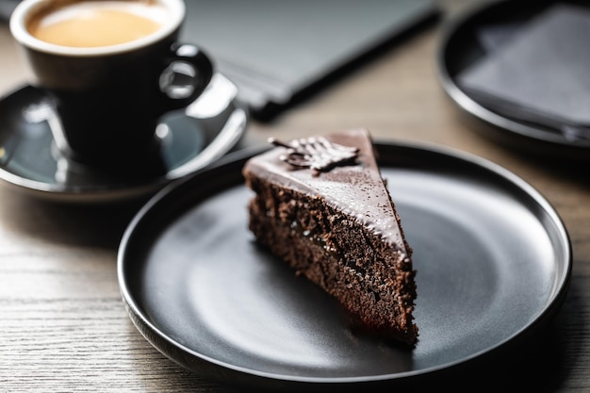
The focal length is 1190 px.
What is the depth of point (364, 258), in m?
0.523
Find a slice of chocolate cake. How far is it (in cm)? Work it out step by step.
Position in the image: (337, 225)
Opposite edges: (273, 140), (415, 342)
Apparent size = √((415 - 273)² + (342 - 140)²) = 247 px
True size ≈ 11.2 cm
Distance = focal length · true size / apparent size = 1190 · 11.2 / 247 = 54.0 cm
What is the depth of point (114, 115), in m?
0.612
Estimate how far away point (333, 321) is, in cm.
52.2
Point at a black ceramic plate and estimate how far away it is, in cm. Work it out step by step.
Position in the image: (306, 328)
Opposite edges: (125, 298), (570, 256)
Apparent size = √((570 - 125)² + (298 - 256)²) = 447 px
True size ≈ 20.2 cm
Distance = focal length · true size / apparent size = 1190 · 20.2 / 447 = 53.8 cm
